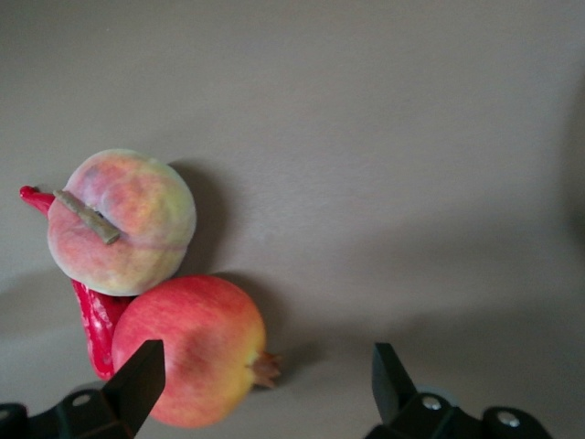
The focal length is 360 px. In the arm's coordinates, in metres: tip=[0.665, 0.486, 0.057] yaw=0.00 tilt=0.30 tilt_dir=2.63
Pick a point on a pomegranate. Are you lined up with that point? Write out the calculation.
Pomegranate: pixel (191, 352)
Going straight down, the gripper lands at: (300, 319)
Gap right in the image ≈ -0.036 m
Gap up in the image ≈ -0.001 m
Image right, in the arm's axes = (cos(yaw), sin(yaw)) = (cos(0.00), sin(0.00)) = (1.000, 0.000)
Image up, in the arm's axes = (-sin(yaw), cos(yaw)) = (0.000, 1.000)
Move = gap right × image right + gap up × image up = -0.036 × (1.000, 0.000) + (-0.001) × (0.000, 1.000) = (-0.036, -0.001) m
Goal = tip + move = (0.665, 0.486) + (-0.036, -0.001) = (0.629, 0.485) m
Distance to move = √((-0.036)² + (-0.001)²) = 0.036 m
Lined up (within 0.02 m)? 0.036 ≥ 0.02, so no
